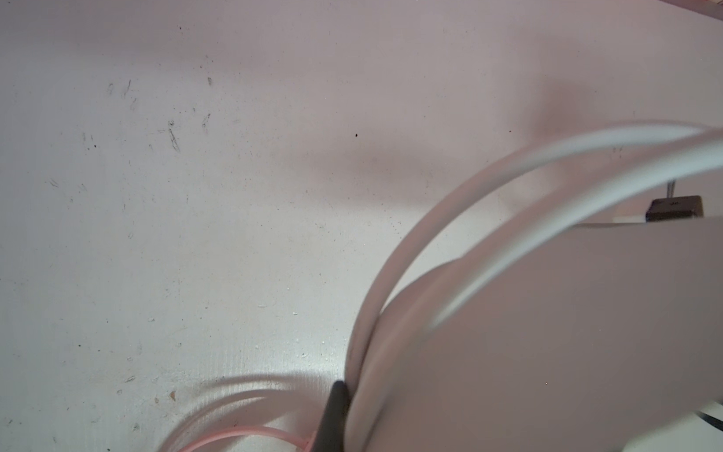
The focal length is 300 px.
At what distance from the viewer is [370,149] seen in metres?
0.284

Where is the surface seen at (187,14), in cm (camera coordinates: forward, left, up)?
(23.2, 13.8, 15.6)

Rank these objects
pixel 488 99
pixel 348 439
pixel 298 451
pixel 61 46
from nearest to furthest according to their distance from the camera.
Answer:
pixel 348 439 < pixel 61 46 < pixel 298 451 < pixel 488 99

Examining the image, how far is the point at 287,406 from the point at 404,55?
33.1 cm

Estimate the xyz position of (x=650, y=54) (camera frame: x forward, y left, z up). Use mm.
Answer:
(389, -365, 202)

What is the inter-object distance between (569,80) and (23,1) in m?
0.500

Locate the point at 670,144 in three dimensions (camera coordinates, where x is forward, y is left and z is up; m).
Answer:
(0.055, -0.055, 0.014)

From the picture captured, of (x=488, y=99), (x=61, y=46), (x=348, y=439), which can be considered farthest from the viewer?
(x=488, y=99)

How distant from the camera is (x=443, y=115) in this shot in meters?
0.305

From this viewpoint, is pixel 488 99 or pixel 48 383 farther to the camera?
pixel 488 99

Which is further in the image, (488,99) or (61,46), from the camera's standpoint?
(488,99)

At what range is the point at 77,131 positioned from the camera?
21.4 cm

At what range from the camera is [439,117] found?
30.4 centimetres

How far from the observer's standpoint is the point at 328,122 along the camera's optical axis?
270 millimetres

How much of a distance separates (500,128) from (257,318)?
0.308 meters

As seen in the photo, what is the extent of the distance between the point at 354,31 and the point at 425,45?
72 millimetres

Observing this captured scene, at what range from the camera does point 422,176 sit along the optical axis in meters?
0.302

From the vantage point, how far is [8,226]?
0.204m

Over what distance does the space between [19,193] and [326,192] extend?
0.224 meters

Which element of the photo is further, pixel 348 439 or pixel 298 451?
pixel 298 451

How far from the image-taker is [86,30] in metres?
0.213

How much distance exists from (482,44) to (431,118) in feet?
0.312

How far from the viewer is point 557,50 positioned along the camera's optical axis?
345 mm
